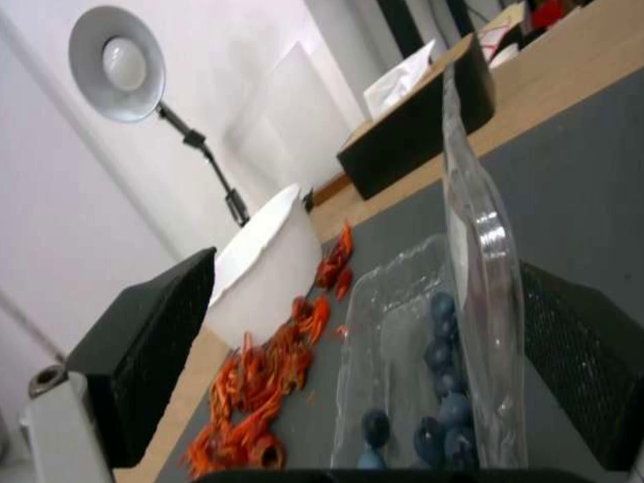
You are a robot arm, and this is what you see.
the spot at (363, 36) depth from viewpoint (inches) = 29
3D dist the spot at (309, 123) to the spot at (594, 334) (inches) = 26
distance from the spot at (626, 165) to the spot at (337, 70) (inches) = 19
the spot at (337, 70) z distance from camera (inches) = 25
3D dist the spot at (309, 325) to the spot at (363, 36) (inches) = 21
